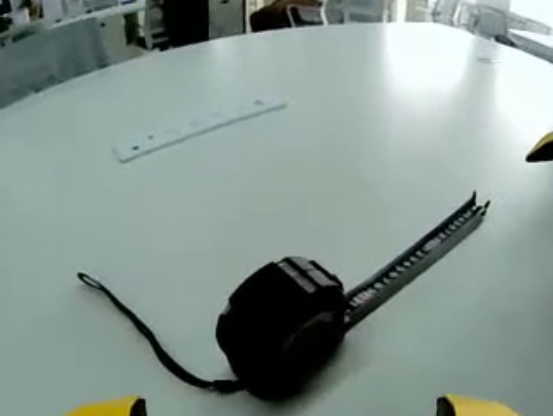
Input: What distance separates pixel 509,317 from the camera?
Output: around 0.260 metres
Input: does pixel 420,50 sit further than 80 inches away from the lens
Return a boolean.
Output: false
